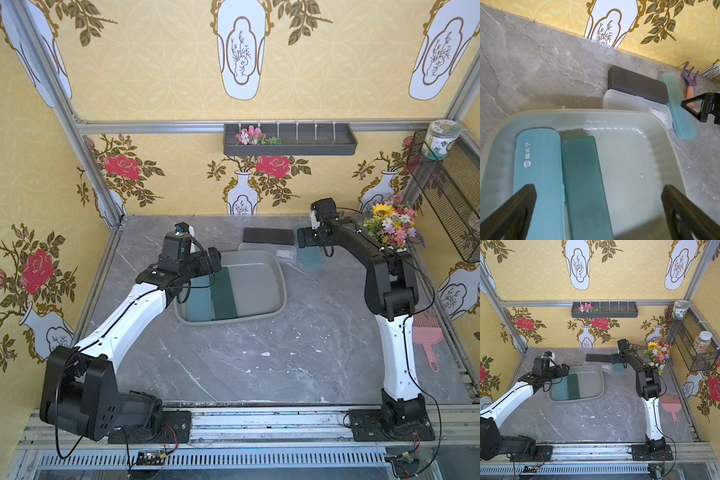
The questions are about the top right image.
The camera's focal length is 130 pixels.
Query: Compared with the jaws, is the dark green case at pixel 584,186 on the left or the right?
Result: Left
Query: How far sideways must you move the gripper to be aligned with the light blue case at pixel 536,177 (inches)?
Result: 3.9 inches left
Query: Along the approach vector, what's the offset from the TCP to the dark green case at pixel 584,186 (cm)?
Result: About 9.9 centimetres
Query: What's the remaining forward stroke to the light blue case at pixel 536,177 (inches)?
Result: About 3.7 inches
